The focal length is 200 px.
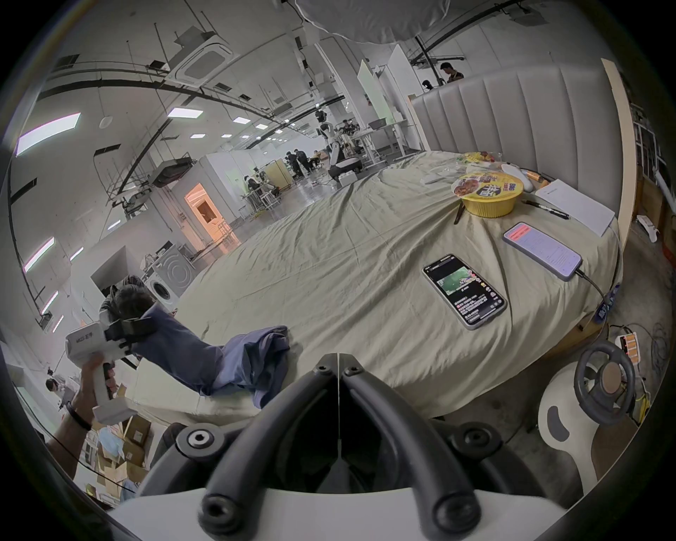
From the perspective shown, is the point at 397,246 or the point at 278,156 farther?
the point at 278,156

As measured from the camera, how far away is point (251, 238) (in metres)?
1.24

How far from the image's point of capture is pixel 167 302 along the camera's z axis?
2315 mm

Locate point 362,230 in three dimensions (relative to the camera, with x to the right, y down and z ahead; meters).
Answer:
(0.072, -0.120, 0.582)

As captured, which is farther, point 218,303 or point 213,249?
point 213,249

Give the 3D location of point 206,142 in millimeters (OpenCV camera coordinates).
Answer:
(-4860, -4710, 5309)

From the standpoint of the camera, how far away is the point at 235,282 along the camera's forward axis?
29.76 inches

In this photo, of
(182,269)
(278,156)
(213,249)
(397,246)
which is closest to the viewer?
(397,246)

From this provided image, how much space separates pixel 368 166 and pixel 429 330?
13.709ft

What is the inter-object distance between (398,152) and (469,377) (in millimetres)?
4747

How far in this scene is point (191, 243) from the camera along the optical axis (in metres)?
6.31

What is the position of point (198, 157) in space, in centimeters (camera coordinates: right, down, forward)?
(-523.1, -423.5, 549.6)

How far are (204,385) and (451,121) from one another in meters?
1.26

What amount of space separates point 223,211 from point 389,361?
25.903 feet

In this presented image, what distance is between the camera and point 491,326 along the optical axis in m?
0.21

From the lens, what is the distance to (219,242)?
5.80 m

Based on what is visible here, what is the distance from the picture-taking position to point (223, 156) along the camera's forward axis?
19.415 feet

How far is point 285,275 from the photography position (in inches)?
22.77

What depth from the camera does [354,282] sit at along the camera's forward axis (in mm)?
416

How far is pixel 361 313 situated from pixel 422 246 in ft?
0.66

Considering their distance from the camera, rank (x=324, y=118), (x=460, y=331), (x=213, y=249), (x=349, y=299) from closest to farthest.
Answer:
1. (x=460, y=331)
2. (x=349, y=299)
3. (x=324, y=118)
4. (x=213, y=249)

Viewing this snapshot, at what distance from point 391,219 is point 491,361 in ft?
1.48

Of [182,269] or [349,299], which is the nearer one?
[349,299]
